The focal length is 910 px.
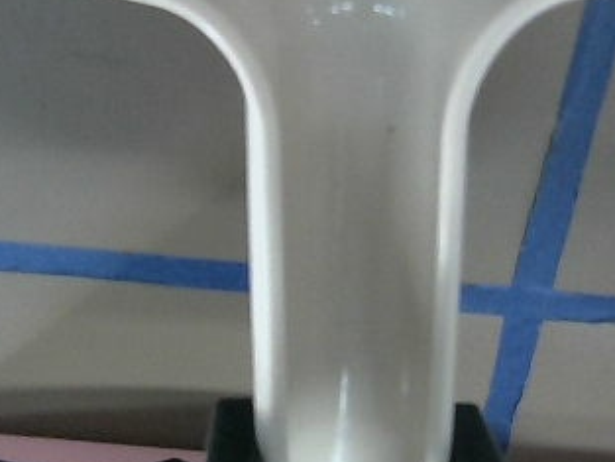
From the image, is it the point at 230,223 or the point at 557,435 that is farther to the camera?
the point at 557,435

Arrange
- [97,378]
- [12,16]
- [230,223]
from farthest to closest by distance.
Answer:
[97,378], [230,223], [12,16]

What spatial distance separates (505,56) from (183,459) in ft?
0.44

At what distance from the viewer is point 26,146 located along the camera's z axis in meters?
0.22

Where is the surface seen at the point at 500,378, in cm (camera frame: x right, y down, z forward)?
(5.1, 4.0, 24.4)

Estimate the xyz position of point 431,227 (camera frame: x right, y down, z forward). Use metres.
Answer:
(0.019, -0.001, 0.143)

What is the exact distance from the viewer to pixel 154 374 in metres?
0.25

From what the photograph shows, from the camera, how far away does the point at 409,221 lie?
145 mm

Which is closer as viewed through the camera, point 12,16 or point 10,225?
point 12,16

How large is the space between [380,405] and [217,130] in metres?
0.09

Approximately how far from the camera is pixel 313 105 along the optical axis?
14.6 cm

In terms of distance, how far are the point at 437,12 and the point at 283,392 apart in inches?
2.56

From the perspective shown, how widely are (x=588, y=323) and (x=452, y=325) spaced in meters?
0.10

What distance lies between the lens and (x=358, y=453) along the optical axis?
0.15m

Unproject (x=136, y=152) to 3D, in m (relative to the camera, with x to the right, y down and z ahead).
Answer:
(-0.041, -0.019, 0.217)

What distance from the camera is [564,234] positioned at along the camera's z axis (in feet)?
0.73

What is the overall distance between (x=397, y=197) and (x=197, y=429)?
132mm

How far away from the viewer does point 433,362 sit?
143 millimetres

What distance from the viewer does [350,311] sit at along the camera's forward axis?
0.486ft

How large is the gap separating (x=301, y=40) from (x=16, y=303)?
0.422 feet

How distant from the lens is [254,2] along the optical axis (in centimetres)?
14.5

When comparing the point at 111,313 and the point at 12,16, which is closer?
the point at 12,16

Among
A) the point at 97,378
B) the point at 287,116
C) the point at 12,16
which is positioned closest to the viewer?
the point at 287,116
